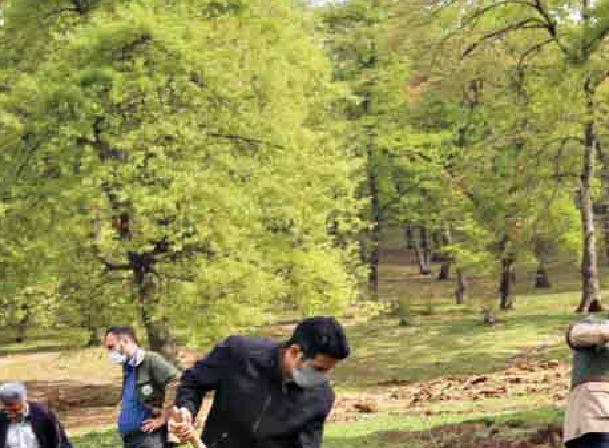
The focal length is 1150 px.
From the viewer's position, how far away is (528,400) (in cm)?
2341

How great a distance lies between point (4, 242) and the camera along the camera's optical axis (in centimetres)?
2283

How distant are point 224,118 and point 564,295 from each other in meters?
30.3

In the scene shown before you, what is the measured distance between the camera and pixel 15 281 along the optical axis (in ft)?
79.7

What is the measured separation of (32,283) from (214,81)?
5.76 metres

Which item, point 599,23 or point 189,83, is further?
point 599,23

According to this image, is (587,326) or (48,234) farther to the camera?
(48,234)

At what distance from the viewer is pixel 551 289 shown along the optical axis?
54.6 meters

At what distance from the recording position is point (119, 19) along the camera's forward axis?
23240 millimetres

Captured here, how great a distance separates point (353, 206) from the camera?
1176 inches

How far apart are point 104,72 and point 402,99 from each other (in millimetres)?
30307

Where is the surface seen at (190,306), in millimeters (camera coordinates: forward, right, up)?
(24324, -2390, -1734)

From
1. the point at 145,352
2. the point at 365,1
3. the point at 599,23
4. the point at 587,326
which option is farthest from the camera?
the point at 365,1

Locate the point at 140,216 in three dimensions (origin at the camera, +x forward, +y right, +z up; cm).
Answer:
(2365, -336, 16)

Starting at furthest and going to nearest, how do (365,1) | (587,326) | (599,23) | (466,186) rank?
1. (365,1)
2. (466,186)
3. (599,23)
4. (587,326)

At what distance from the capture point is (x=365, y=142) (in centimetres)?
4986

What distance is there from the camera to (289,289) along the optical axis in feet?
85.7

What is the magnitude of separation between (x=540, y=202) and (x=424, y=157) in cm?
1059

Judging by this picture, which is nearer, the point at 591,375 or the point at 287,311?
the point at 591,375

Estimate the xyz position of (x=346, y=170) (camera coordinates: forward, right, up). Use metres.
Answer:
(27.62, 1.01, 1.27)

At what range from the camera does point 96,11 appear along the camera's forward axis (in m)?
23.9

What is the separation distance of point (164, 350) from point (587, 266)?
1883 cm

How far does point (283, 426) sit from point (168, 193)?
16.8 meters
